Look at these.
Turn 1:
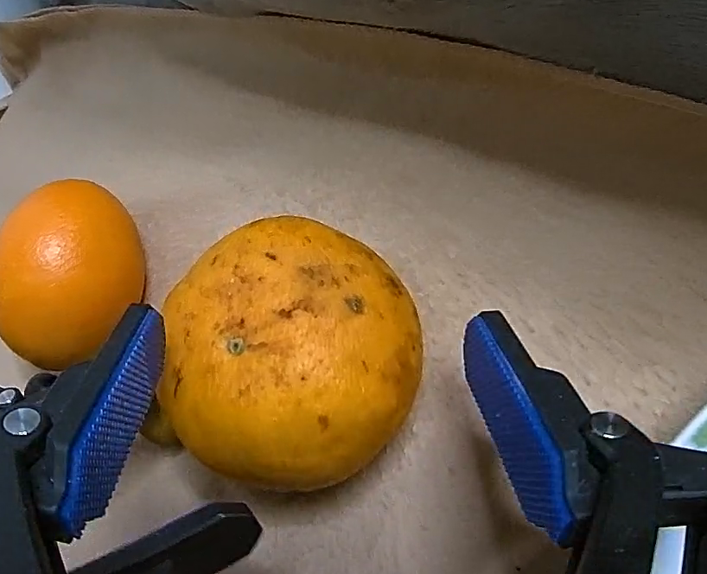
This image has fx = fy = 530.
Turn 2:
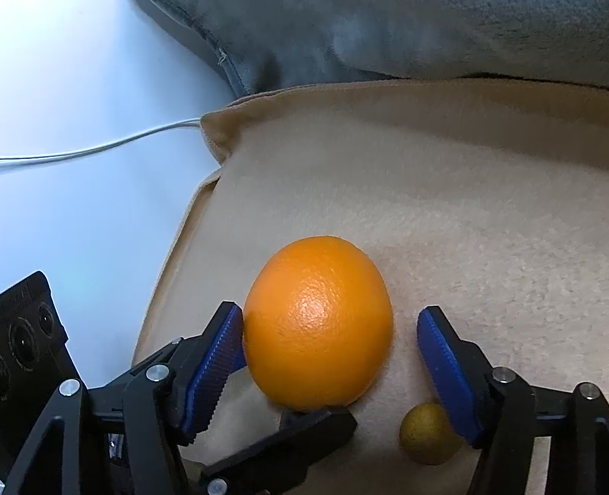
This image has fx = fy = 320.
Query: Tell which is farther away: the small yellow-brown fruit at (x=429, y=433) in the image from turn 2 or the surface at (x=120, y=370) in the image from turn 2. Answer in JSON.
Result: {"answer": "surface at (x=120, y=370) in the image from turn 2"}
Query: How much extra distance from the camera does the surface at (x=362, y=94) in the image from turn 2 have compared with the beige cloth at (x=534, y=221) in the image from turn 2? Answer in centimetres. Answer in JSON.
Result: {"answer_cm": 7.0}
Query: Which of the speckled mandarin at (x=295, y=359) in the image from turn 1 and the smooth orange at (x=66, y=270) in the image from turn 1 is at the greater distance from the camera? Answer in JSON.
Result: {"answer": "smooth orange"}
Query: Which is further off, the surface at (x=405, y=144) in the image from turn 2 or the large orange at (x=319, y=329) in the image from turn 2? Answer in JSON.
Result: {"answer": "surface at (x=405, y=144) in the image from turn 2"}
